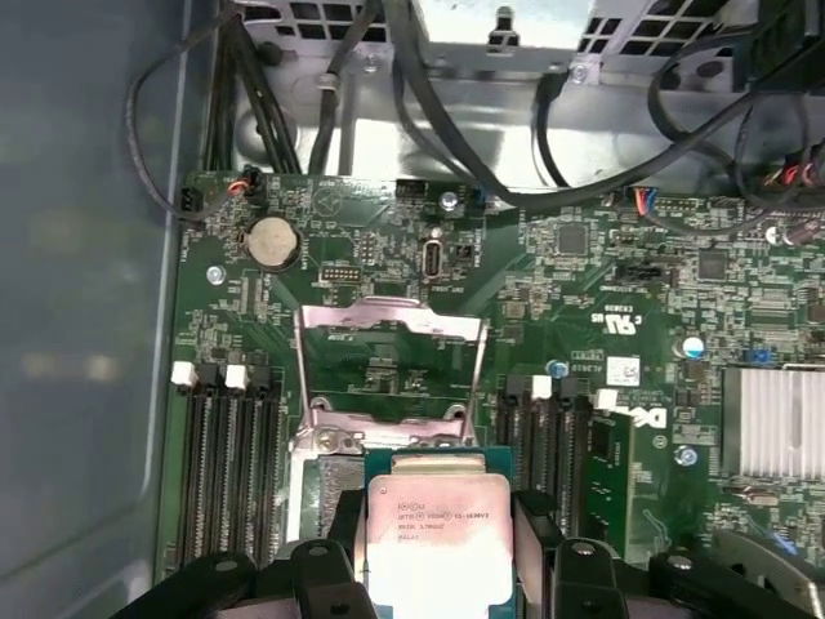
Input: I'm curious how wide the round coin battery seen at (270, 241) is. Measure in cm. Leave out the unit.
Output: 2.4
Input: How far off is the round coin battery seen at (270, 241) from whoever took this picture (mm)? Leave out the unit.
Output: 206
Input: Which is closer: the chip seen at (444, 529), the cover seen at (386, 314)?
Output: chip
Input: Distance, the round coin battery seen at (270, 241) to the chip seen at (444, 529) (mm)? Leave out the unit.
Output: 127
